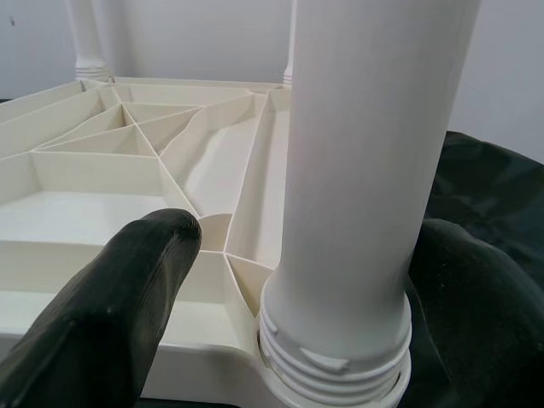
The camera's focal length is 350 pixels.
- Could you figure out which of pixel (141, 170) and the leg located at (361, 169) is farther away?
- Pixel (141, 170).
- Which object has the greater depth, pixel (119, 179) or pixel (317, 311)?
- Pixel (119, 179).
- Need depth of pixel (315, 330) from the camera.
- Roughly 9 centimetres.
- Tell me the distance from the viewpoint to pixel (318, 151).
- Roughly 7 centimetres.
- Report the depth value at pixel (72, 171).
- Roughly 26 centimetres.
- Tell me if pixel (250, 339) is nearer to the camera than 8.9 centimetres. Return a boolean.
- False
